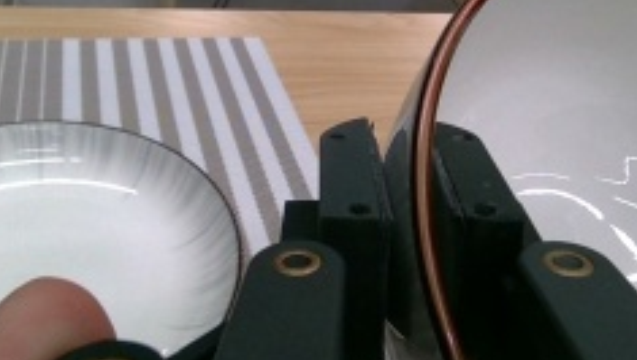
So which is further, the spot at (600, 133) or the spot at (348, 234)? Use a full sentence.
Between the spot at (600, 133) and the spot at (348, 234), the greater distance from the camera belongs to the spot at (600, 133).
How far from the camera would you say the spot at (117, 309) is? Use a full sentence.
The distance between the lens and the spot at (117, 309) is 27.2 cm.
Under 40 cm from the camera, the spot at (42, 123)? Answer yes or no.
yes
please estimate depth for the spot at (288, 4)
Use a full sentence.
The distance from the camera to the spot at (288, 4) is 202.5 cm.
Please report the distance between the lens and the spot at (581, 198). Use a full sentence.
From the viewpoint of this photo, the spot at (581, 198) is 14.0 cm away.
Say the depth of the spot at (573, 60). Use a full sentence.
Along the camera's viewing axis, the spot at (573, 60) is 12.3 cm out.
